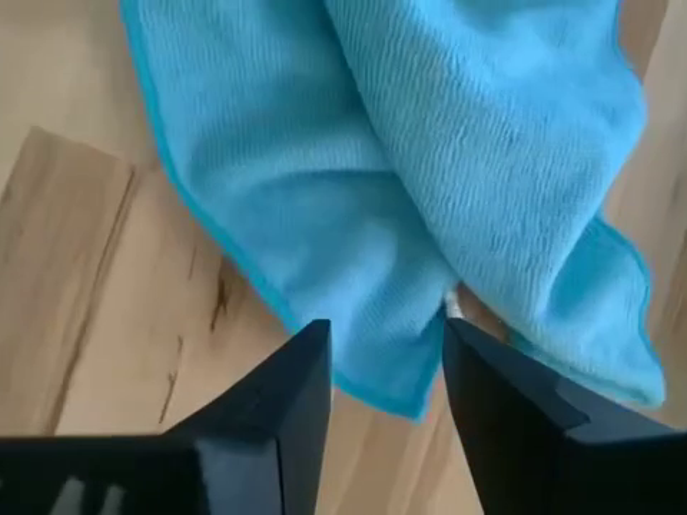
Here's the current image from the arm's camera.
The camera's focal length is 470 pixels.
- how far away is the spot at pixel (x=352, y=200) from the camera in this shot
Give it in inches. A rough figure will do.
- 7 inches
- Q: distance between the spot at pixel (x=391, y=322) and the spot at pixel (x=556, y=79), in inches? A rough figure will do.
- 4 inches
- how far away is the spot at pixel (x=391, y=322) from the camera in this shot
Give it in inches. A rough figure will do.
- 7 inches
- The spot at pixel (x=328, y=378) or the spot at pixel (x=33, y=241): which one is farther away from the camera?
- the spot at pixel (x=33, y=241)
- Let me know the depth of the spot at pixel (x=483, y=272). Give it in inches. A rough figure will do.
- 7 inches
